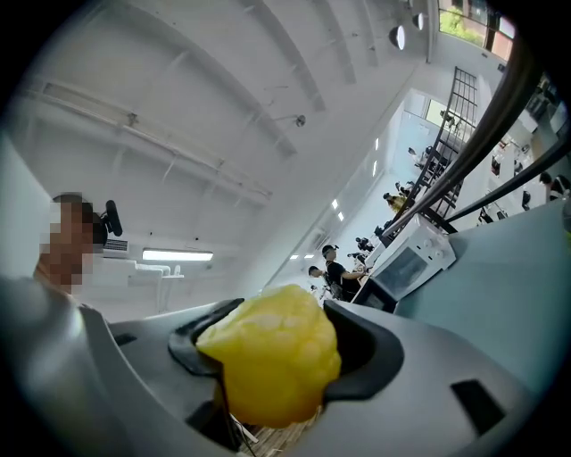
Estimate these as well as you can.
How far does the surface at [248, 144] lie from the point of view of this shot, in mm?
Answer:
2180 mm.
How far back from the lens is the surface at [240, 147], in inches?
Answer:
83.2 in.
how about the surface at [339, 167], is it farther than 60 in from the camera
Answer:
Yes.
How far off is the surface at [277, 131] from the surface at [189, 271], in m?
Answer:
3.430 m.
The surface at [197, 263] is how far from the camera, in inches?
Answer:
100.4 in.
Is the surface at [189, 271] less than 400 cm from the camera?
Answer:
Yes.
